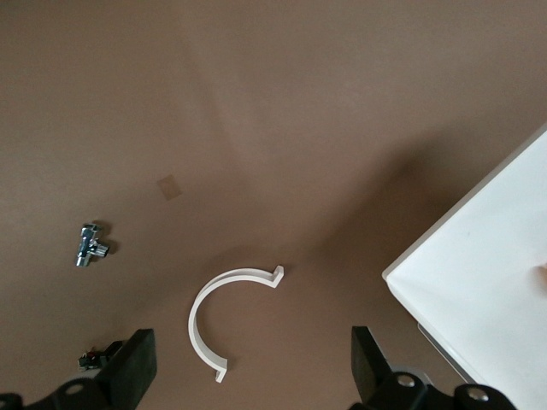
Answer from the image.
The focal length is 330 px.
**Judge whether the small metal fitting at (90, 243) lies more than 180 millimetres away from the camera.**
yes

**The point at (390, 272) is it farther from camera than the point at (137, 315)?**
no

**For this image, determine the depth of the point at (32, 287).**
Estimated at 453 millimetres.

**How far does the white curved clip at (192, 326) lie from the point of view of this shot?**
Somewhere near 470 millimetres.

